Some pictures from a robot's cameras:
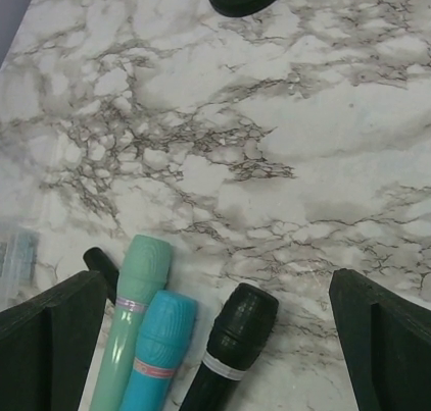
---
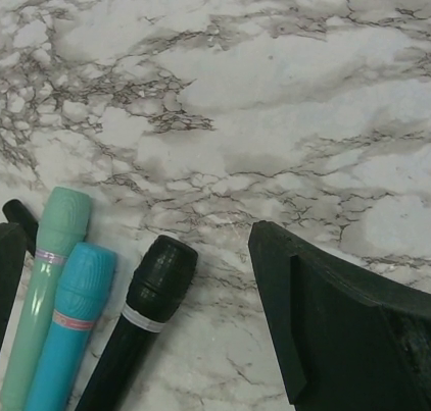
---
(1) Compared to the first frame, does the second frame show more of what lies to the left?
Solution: no
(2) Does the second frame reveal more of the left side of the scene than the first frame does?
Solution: no
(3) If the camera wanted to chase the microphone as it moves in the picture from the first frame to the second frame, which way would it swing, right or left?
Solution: left
